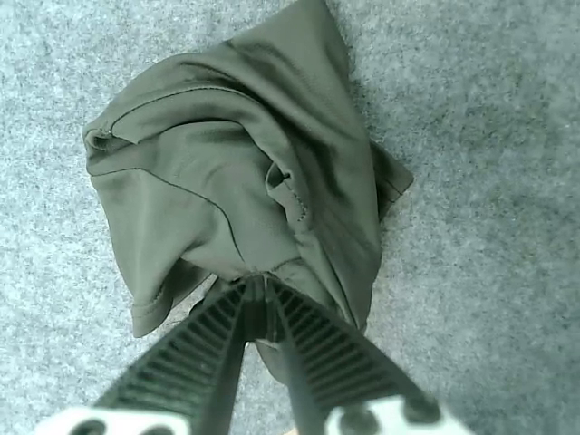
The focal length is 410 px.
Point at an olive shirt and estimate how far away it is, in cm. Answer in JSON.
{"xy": [236, 167], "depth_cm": 19.1}
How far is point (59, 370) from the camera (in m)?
0.267
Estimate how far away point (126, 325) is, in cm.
25.9
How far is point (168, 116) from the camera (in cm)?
19.9
